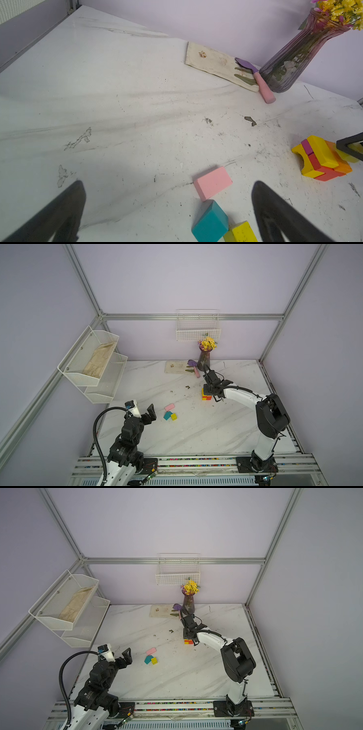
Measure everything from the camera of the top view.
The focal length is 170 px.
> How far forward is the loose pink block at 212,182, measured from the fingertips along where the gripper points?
12.0 cm
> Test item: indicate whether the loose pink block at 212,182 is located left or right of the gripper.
right
